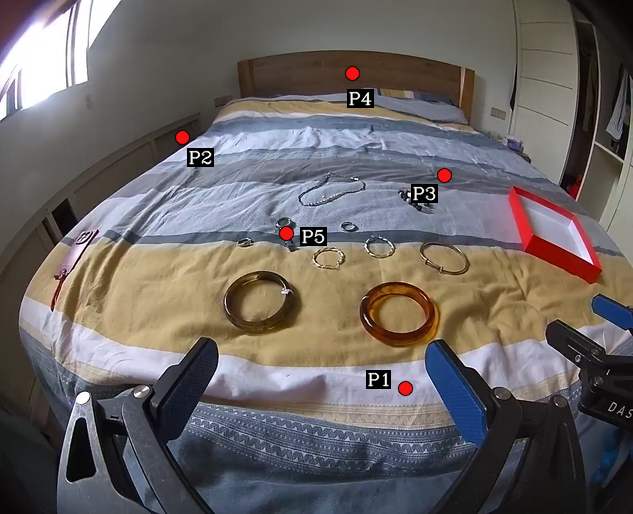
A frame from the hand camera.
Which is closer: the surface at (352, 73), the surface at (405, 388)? The surface at (405, 388)
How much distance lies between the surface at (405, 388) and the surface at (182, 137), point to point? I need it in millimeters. 2155 mm
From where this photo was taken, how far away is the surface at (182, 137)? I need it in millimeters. 1531 mm
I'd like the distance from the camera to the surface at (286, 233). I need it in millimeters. 348 mm
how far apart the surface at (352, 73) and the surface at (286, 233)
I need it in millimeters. 1747 mm
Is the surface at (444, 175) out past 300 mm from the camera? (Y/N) Y
